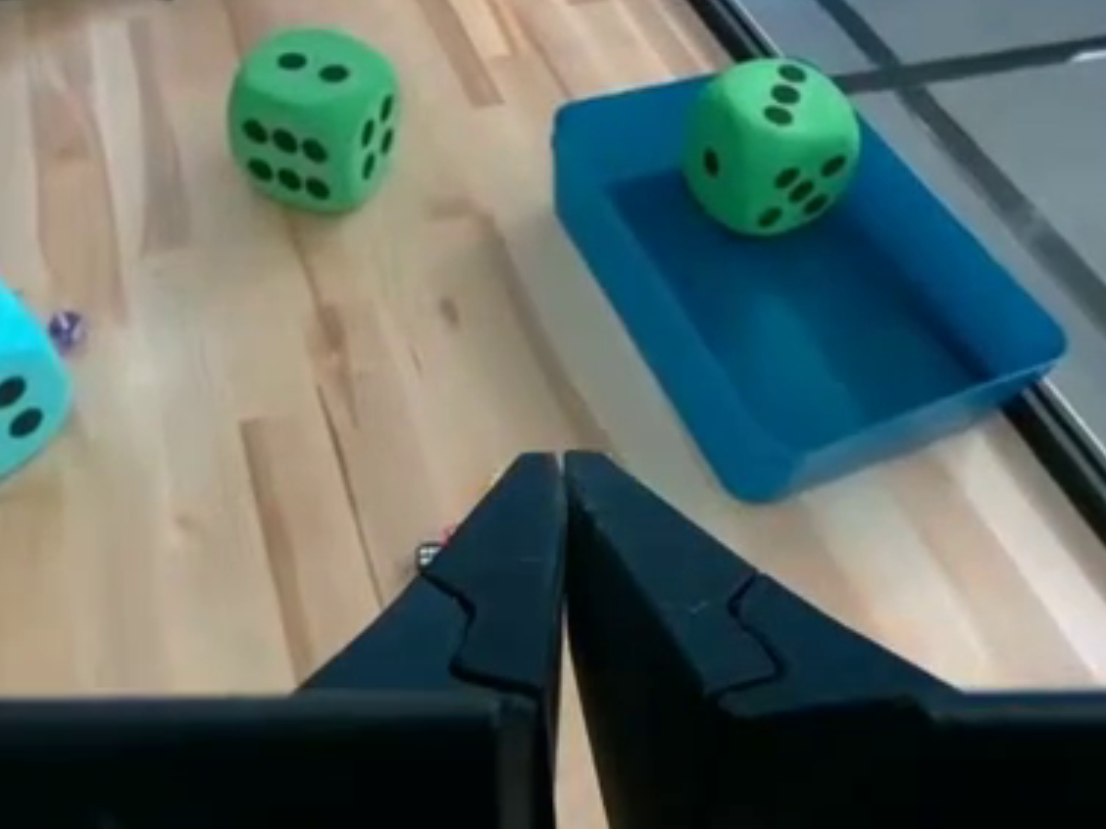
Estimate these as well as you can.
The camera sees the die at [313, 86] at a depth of 53.8 cm.
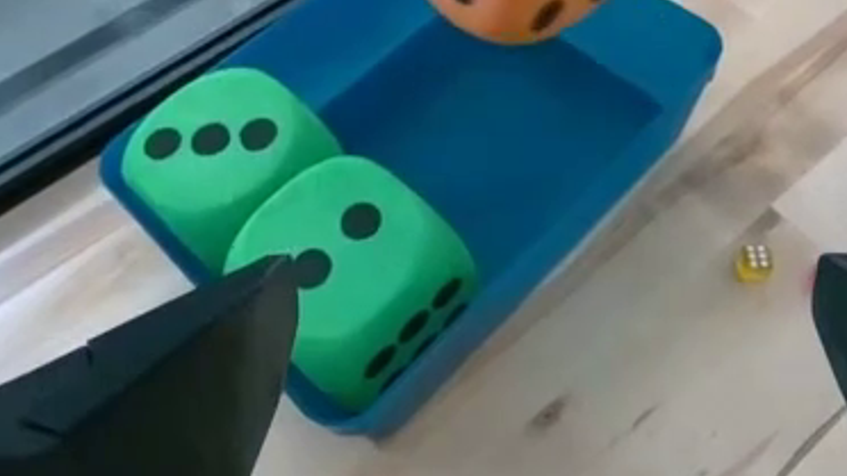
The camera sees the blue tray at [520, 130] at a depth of 41.3 cm.
